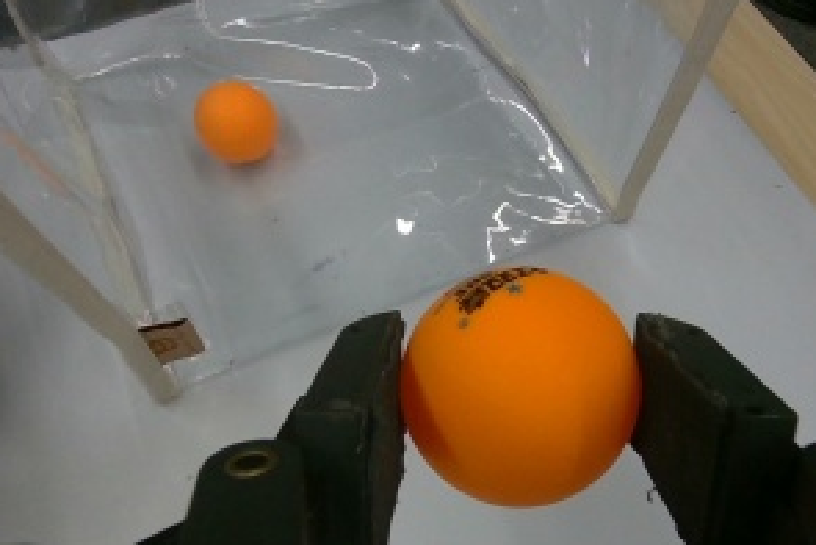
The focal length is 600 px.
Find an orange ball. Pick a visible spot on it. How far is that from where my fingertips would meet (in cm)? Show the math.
Where the fingertips would meet: at (516, 372), depth ≈ 11.2 cm
Orange ball: at (236, 117), depth ≈ 28.8 cm
Forward = object depth - fingertip depth = 28.8 - 11.2 = 17.6 cm
Right of the fingertips ≈ -12.0 cm
Down from the fingertips ≈ -10.9 cm
Total distance = √(forward² + right² + down²) = √(17.6² + (-12.0)² + (-10.9)²) = 23.9 cm
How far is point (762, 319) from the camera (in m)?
0.30
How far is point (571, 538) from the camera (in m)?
0.25
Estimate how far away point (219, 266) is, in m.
0.29
